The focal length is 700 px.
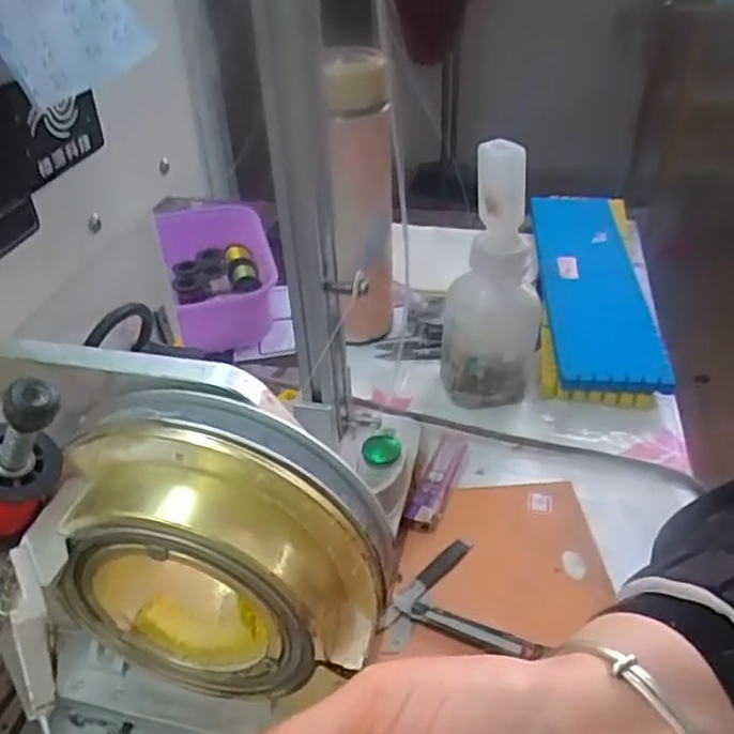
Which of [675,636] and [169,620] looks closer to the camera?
[675,636]

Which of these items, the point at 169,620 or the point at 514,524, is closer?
the point at 169,620

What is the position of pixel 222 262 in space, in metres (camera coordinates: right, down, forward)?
(-0.134, -0.096, 0.642)

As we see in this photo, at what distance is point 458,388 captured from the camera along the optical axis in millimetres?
520

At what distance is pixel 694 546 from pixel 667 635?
5.7cm

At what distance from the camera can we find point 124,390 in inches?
8.96

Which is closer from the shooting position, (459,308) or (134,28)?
(134,28)

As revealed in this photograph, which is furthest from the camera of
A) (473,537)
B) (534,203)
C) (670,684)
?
(534,203)

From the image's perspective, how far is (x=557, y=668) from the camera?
0.204m

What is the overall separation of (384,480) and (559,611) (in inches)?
4.67

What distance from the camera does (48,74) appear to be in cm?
25.9

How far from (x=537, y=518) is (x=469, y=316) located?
0.143 meters

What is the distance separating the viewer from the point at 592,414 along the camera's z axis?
51.9cm

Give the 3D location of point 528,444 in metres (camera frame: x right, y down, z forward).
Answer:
(0.112, 0.054, 0.484)

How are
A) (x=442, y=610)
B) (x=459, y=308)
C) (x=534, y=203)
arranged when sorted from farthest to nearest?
(x=534, y=203), (x=459, y=308), (x=442, y=610)

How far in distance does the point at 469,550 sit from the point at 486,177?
0.235 metres

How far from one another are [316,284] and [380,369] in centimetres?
17.1

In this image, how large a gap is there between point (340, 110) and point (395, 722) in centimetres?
38.7

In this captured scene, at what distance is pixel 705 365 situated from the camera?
2082 mm

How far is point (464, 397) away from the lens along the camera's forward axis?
0.519 m

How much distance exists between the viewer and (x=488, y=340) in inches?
18.96

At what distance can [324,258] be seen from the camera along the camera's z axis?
402 mm

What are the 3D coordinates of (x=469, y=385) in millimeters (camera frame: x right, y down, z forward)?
(75, 14, 512)
